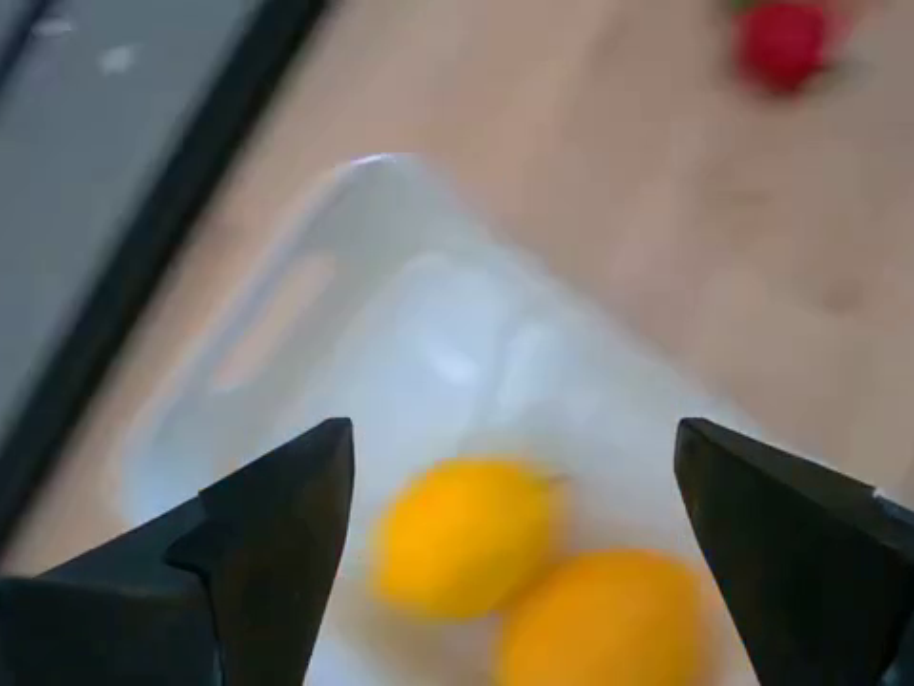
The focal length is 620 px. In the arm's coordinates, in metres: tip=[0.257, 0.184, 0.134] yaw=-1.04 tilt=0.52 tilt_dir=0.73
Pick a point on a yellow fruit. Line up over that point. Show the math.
Yellow fruit: pixel (602, 629)
Spot straight below the gripper: (528, 452)
Offset right in the picture ≈ 0.021 m
Offset up in the picture ≈ -0.053 m
Picture right, in the arm's axes = (cos(yaw), sin(yaw)) = (cos(-1.04), sin(-1.04)) = (0.506, -0.862)
Picture up, in the arm's axes = (-sin(yaw), cos(yaw)) = (0.862, 0.506)
Move = offset right × picture right + offset up × picture up = 0.021 × (0.506, -0.862) + (-0.053) × (0.862, 0.506) = (-0.035, -0.045) m
Target = tip + move = (0.257, 0.184) + (-0.035, -0.045) = (0.222, 0.139) m
Distance to move = √((-0.035)² + (-0.045)²) = 0.057 m
Lined up before moving (within 0.02 m)? 0.057 ≥ 0.02, so no
